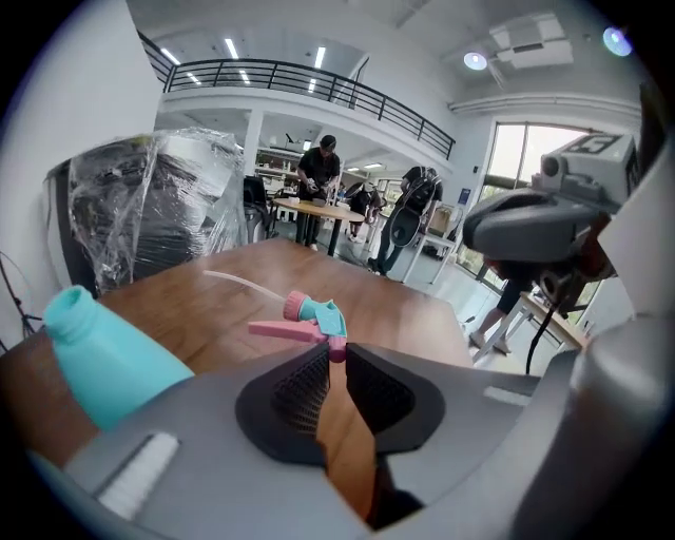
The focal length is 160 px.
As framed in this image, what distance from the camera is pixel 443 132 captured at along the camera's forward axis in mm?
3074

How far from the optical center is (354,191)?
2670mm

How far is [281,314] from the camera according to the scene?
0.767ft

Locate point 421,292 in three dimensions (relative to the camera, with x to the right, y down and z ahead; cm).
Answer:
(23.8, 7.7, 41.7)

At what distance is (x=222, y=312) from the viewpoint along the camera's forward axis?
201 millimetres

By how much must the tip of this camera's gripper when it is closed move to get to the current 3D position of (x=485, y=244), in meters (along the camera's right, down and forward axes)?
(0.086, -0.067, -0.031)

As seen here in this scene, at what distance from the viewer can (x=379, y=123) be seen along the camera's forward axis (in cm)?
267.9

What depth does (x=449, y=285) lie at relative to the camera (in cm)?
257.2

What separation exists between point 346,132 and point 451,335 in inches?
153.30

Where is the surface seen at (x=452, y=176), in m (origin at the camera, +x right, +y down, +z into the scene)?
(3.149, -2.417, 3.447)

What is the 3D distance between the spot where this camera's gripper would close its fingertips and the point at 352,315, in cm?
16.9

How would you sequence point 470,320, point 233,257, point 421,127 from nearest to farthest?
1. point 233,257
2. point 470,320
3. point 421,127

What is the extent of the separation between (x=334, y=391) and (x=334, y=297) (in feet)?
0.58

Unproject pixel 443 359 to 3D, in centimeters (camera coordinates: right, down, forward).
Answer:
(17.9, 15.9, 21.7)

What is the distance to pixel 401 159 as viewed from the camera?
3.46 metres

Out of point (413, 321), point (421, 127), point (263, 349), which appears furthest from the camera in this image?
point (421, 127)

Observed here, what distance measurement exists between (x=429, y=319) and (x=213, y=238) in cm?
65.2

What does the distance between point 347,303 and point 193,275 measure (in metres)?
0.30

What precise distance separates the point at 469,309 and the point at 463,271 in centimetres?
229.8

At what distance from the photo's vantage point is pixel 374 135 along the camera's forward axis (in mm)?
2823

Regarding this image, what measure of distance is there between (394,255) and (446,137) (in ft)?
13.86

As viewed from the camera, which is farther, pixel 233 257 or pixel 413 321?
pixel 233 257

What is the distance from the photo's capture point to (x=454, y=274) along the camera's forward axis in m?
3.23

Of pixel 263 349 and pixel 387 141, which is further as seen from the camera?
pixel 387 141

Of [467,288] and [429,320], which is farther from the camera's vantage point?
[467,288]

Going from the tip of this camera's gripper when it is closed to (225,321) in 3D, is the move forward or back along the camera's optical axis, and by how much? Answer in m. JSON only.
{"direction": "forward", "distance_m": 0.080}

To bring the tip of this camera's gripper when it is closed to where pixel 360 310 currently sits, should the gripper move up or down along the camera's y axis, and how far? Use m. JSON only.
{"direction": "down", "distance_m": 0.032}
